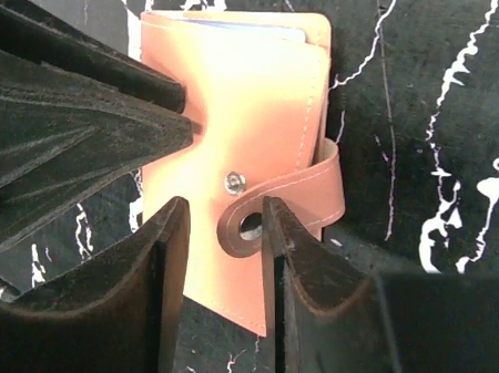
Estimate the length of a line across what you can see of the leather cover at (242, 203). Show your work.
Actual size ≈ 11.6 cm
Edges: (241, 12), (244, 326)
Size in pixels = √((244 - 241)² + (326 - 12)²) = 314 px
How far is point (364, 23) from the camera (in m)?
0.151
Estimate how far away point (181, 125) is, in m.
0.159
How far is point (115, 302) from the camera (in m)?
0.072
